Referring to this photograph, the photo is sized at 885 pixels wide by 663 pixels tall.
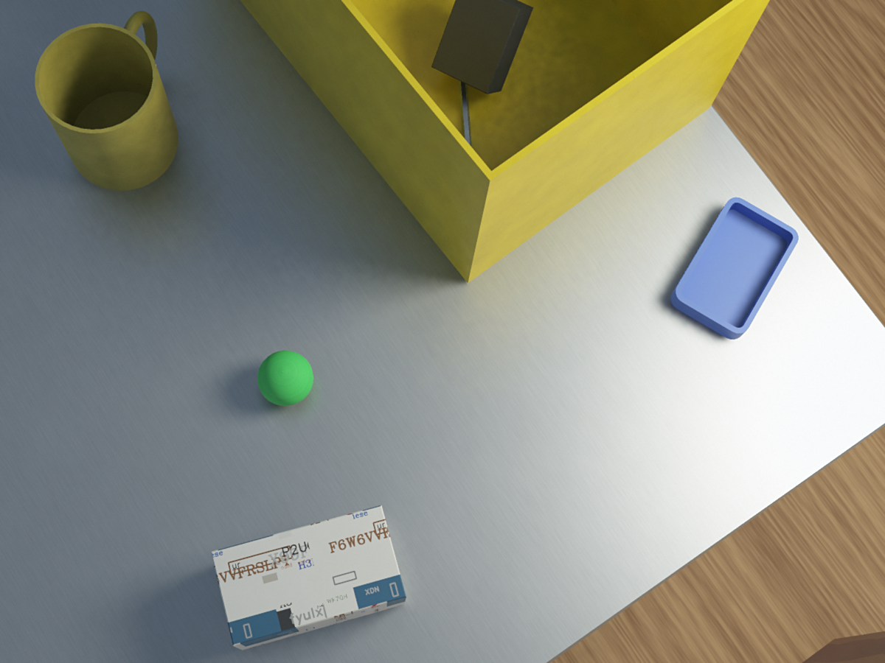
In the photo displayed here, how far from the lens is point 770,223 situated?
1103 mm

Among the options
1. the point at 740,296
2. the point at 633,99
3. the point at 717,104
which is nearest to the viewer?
the point at 633,99

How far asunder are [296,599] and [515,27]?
47.7 cm

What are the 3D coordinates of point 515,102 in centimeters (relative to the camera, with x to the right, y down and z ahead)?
(6.1, -19.2, 113.4)

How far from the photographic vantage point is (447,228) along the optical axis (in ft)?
3.420

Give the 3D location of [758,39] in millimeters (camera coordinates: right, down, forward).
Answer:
(444, -411, 1902)

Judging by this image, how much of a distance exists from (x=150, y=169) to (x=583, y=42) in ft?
1.244

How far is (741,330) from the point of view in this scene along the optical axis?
107.2cm

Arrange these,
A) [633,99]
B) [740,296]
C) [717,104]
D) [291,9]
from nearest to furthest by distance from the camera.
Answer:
[633,99], [291,9], [740,296], [717,104]

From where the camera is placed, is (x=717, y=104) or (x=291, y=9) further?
(x=717, y=104)

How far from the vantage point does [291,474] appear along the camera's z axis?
3.424 ft

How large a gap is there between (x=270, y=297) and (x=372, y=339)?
89mm

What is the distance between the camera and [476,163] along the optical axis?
0.883 meters

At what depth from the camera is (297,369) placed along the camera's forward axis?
102.5cm

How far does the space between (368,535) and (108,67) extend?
429mm

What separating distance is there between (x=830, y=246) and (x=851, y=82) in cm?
24.8

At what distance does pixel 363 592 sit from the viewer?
95.3 cm

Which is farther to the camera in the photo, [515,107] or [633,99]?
[515,107]

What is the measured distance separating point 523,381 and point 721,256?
0.641 ft

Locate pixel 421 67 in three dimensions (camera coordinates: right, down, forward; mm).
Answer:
(-18, -222, 1138)

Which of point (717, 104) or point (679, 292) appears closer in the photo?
point (679, 292)

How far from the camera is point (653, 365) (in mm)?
1081

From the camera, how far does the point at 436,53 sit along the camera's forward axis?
1.105 m
